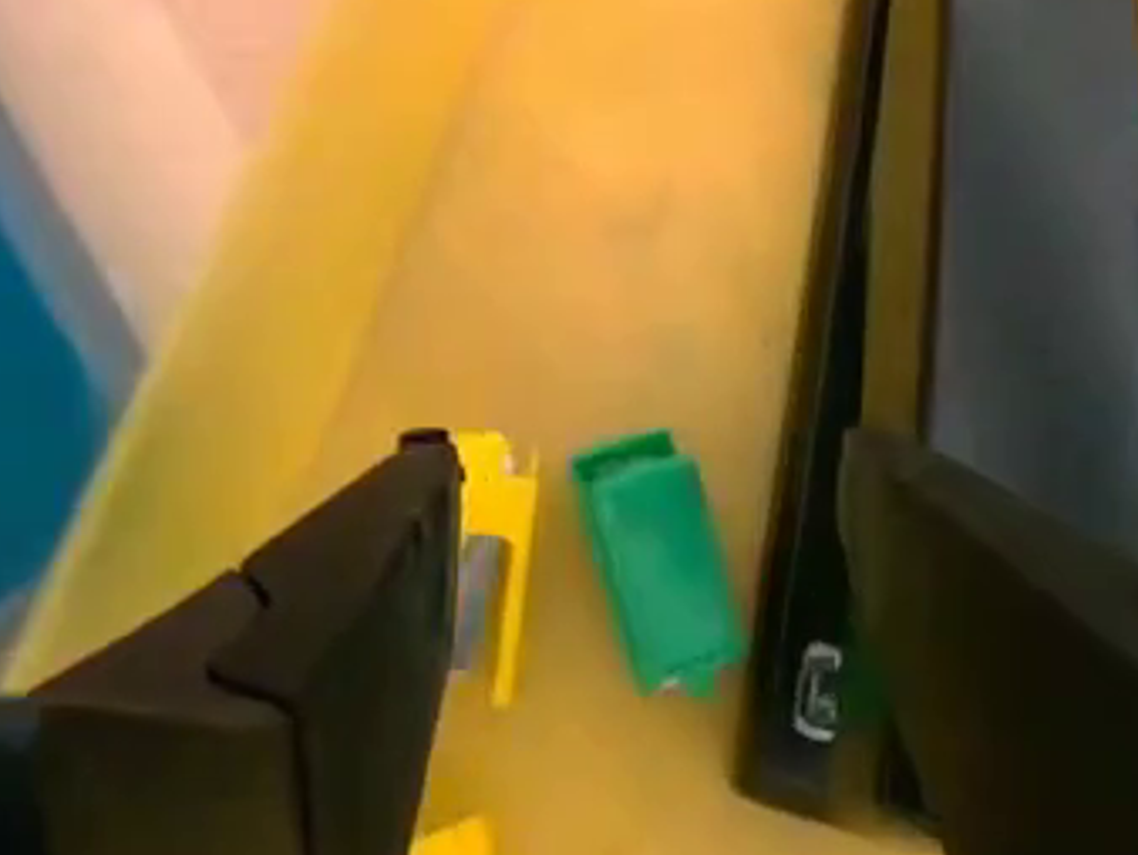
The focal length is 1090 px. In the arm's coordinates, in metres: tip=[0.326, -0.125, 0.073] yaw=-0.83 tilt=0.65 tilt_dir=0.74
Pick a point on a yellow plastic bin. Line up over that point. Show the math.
Yellow plastic bin: pixel (574, 180)
Where the gripper would land: (616, 515)
Error right in the image: about -0.005 m
Error up in the image: about 0.063 m
Image right, in the arm's axes = (cos(yaw), sin(yaw)) = (cos(-0.83), sin(-0.83)) = (0.675, -0.738)
Image up, in the arm's axes = (-sin(yaw), cos(yaw)) = (0.738, 0.675)
Move = error right * image right + error up * image up = -0.005 * (0.675, -0.738) + 0.063 * (0.738, 0.675) = (0.043, 0.046) m
Target = tip + move = (0.326, -0.125) + (0.043, 0.046) = (0.369, -0.079) m
Distance to move = sqrt(0.043^2 + 0.046^2) = 0.063 m
Already lined up (within 0.02 m)? 0.063 >= 0.02, so no
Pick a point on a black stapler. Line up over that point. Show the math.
Black stapler: pixel (994, 250)
Where the gripper would land: (616, 515)
Error right in the image: about 0.047 m
Error up in the image: about 0.031 m
Image right, in the arm's axes = (cos(yaw), sin(yaw)) = (cos(-0.83), sin(-0.83)) = (0.675, -0.738)
Image up, in the arm's axes = (-sin(yaw), cos(yaw)) = (0.738, 0.675)
Move = error right * image right + error up * image up = 0.047 * (0.675, -0.738) + 0.031 * (0.738, 0.675) = (0.055, -0.014) m
Target = tip + move = (0.326, -0.125) + (0.055, -0.014) = (0.381, -0.139) m
Distance to move = sqrt(0.055^2 + (-0.014)^2) = 0.057 m
Already lined up (within 0.02 m)? 0.057 >= 0.02, so no
